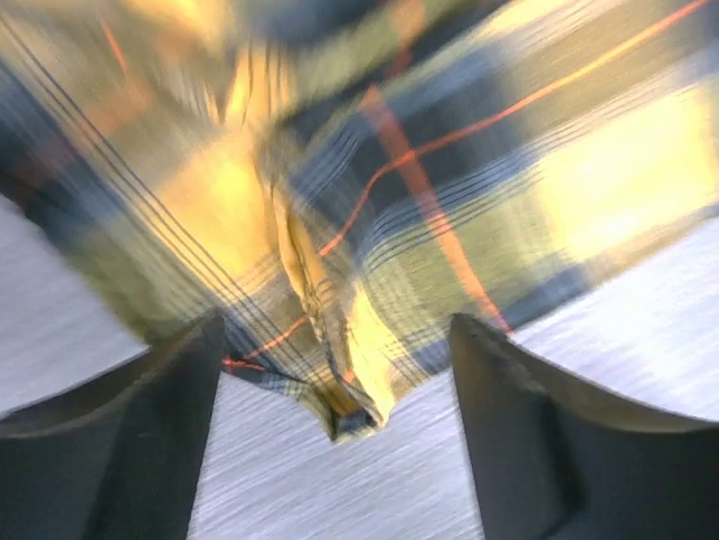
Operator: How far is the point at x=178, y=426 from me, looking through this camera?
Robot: 0.104 metres
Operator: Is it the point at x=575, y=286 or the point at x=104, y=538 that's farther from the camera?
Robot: the point at x=575, y=286
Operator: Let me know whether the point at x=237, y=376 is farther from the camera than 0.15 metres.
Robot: yep
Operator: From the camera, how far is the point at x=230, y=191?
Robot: 0.171 metres
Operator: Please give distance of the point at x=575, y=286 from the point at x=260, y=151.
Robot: 0.149 metres
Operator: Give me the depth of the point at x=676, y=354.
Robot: 0.262 metres
